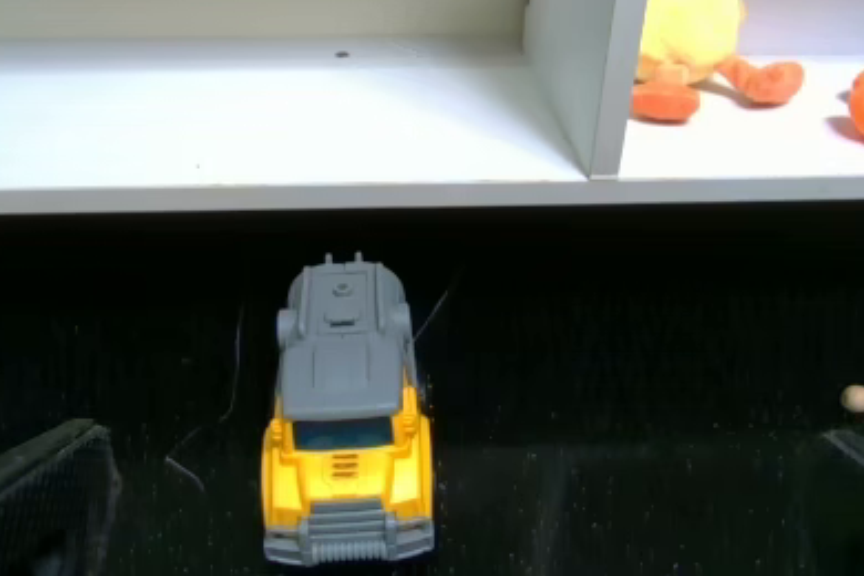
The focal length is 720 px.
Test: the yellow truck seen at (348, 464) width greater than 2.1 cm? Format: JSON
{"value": true}

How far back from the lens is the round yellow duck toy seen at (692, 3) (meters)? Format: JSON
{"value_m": 0.344}

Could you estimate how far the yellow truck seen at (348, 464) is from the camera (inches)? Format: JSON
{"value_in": 9.0}

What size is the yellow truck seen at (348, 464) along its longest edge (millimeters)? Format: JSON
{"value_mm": 106}

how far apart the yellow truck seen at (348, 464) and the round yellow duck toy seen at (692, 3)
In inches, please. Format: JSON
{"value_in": 10.6}

